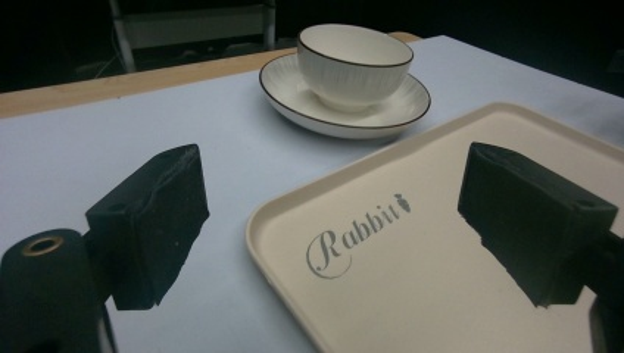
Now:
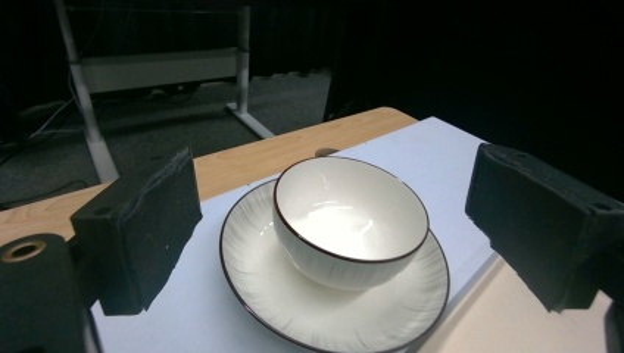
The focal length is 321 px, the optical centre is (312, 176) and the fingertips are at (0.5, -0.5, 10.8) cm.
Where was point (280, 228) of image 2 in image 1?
[307, 56]
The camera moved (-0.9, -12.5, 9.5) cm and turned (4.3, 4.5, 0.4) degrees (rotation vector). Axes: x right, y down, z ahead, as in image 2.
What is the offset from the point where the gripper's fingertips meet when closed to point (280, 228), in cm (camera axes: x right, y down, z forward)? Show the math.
Same point in image 1: (307, 56)
Lens distortion: small
With the camera's turn undone = (307, 56) rotated by (-4.3, -4.5, -0.4) degrees = (281, 82)
Disparity in y = 82 - 228 = -146 px
Pixels from centre = 82 - 176 = -94 px
Depth = (focal length · move down - pixels from centre · move ahead) / disparity = (321 · (-12.5) - (-94) · 9.5) / (-146) = (-4012.5 - (-893)) / (-146) = -3119.5 / (-146) = 21.4 cm
Right of the camera = (x - centre x) · depth / focal length = (280 - 312) · 21.4 / 321 = -2.1 cm
Down from the camera = (y - centre y) · depth / focal length = (228 - 176) · 21.4 / 321 = 3.5 cm
Offset = (right, down, depth) - fingertips = (-2.1, 3.5, 21.4) - (0.5, -0.5, 10.8) = (-2.6, 4.0, 10.6) cm
Between the fingers? no
